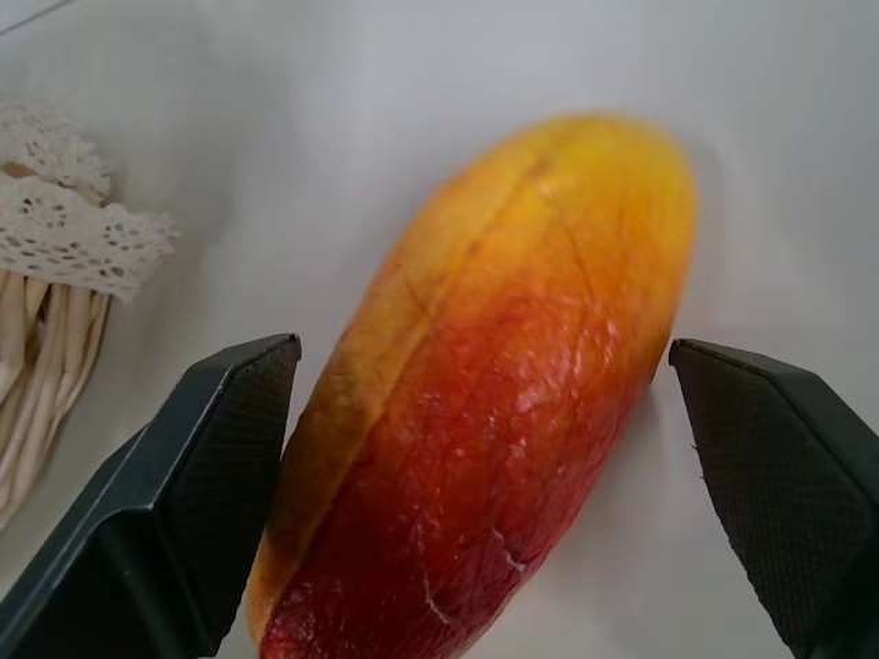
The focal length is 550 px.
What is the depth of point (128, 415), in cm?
16.0
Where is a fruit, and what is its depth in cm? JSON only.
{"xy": [489, 370], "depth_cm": 7.0}
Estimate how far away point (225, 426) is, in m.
0.067
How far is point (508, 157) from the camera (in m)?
0.084
